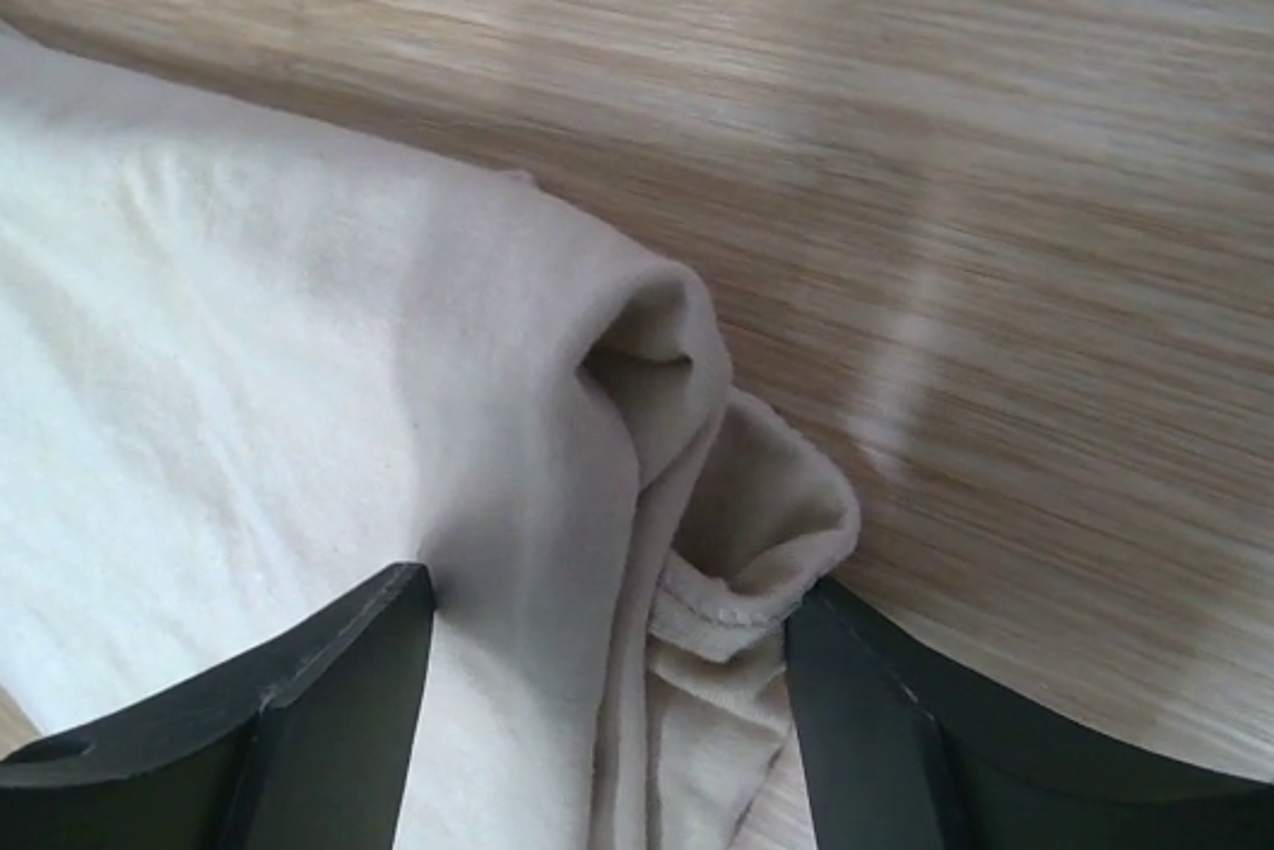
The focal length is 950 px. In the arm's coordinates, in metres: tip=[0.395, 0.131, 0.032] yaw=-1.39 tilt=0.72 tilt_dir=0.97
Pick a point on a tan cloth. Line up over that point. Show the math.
Tan cloth: pixel (239, 355)
Going straight down, the gripper lands at: (602, 587)
Gap right in the image ≈ -0.071 m
Gap up in the image ≈ 0.029 m
Image right, in the arm's axes = (cos(yaw), sin(yaw)) = (cos(-1.39), sin(-1.39)) = (0.180, -0.984)
Image up, in the arm's axes = (-sin(yaw), cos(yaw)) = (0.984, 0.180)
Move = gap right * image right + gap up * image up = -0.071 * (0.180, -0.984) + 0.029 * (0.984, 0.180) = (0.016, 0.075) m
New position = tip + move = (0.395, 0.131) + (0.016, 0.075) = (0.411, 0.206) m
Distance to move = sqrt(0.016^2 + 0.075^2) = 0.077 m
Lined up before moving (within 0.02 m)? 0.077 >= 0.02, so no
